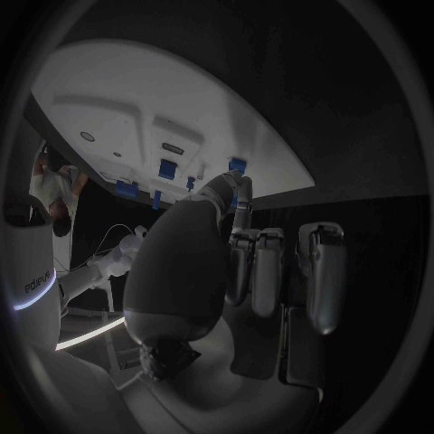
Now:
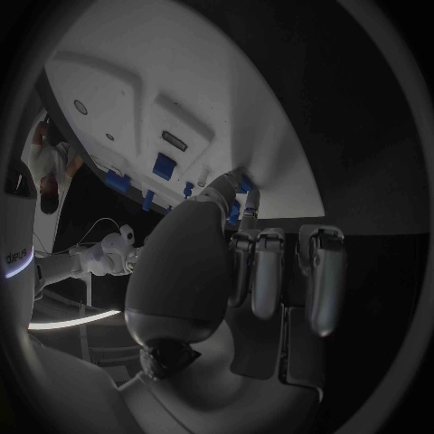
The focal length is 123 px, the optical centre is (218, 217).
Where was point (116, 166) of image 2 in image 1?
[124, 176]
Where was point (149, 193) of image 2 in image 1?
[157, 193]
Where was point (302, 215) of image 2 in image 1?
[295, 189]
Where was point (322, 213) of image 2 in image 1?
[312, 184]
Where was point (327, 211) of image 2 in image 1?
[317, 181]
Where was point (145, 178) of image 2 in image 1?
[151, 181]
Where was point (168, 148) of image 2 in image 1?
[169, 155]
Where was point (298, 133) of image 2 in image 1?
[271, 122]
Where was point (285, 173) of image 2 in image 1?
[268, 155]
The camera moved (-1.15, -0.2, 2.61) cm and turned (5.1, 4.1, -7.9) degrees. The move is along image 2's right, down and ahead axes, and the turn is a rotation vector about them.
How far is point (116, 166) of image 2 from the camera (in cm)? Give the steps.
In image 1: (124, 176)
Lens distortion: too large to triangulate
Depth by eye ≈ 15.9 cm
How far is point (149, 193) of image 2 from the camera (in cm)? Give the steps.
In image 1: (157, 193)
Lens distortion: too large to triangulate
Depth by eye ≈ 23.8 cm
